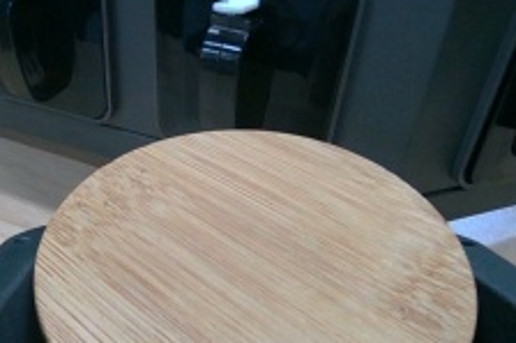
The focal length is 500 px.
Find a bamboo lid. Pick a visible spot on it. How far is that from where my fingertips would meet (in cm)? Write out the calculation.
Where the fingertips would meet: at (229, 256), depth ≈ 11.2 cm
Bamboo lid: at (256, 293), depth ≈ 6.1 cm
Ahead = object depth − fingertip depth = 6.1 − 11.2 = -5.1 cm
Right of the fingertips ≈ -0.1 cm
Down from the fingertips ≈ 0.1 cm
Straight-line distance = √(ahead² + right² + down²) = √((-5.1)² + (-0.1)² + 0.1²) = 5.1 cm
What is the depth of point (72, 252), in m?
0.066
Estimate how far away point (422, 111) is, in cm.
18.9
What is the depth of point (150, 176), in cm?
7.8
